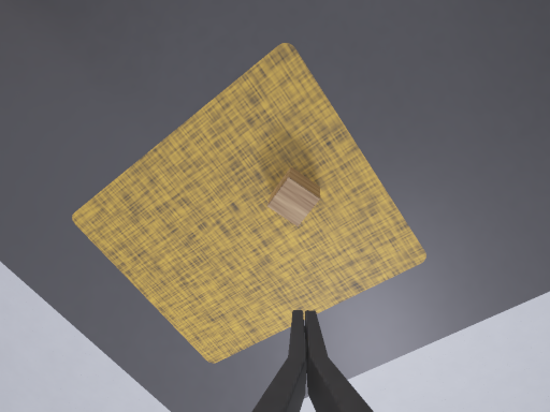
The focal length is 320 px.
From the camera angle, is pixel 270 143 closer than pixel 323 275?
Yes

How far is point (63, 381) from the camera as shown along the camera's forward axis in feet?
6.34

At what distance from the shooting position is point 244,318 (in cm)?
38.7

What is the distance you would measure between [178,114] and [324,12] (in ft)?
0.51

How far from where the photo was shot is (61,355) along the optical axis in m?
1.85

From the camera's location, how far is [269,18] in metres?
0.27

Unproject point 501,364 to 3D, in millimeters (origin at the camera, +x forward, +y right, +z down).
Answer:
(1525, 1065, 747)

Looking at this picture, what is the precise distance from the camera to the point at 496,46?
0.26 meters

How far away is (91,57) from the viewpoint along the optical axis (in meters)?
0.29

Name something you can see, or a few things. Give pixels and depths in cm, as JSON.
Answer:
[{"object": "block", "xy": [294, 196], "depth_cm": 28.6}]

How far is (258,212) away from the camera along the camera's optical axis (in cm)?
33.3

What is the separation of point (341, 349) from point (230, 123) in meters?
0.29

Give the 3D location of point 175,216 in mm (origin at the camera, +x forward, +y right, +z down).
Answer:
(346, -106, 11)

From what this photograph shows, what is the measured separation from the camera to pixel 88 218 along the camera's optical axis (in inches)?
14.15

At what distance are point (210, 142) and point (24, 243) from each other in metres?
0.27

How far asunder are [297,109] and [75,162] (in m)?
0.23

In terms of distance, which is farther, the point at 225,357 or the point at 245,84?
the point at 225,357

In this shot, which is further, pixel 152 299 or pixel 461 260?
pixel 152 299
